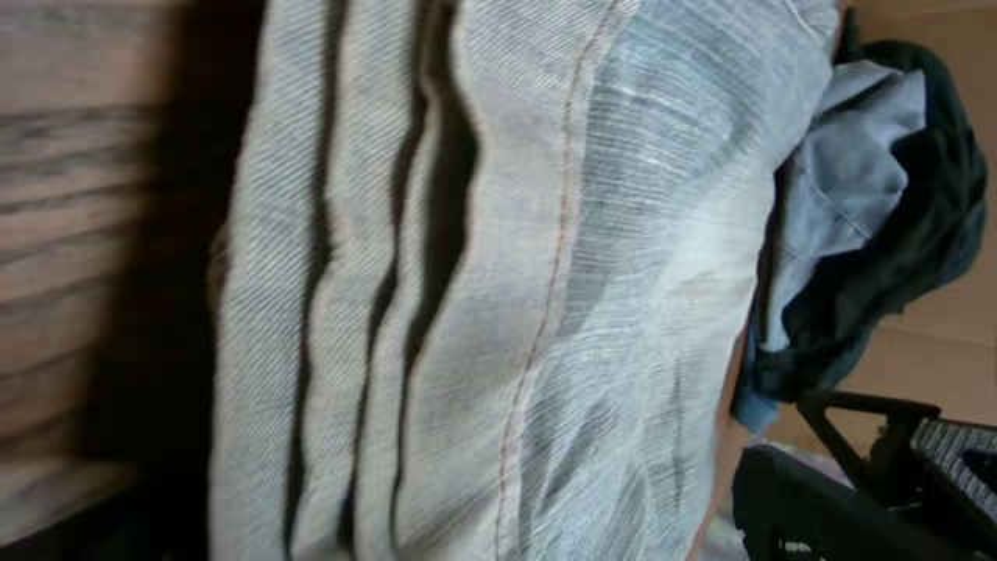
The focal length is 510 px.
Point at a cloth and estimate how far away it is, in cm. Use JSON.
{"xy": [843, 172], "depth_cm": 44.7}
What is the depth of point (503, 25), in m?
0.07
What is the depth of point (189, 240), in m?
0.08
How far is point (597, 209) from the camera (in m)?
0.10
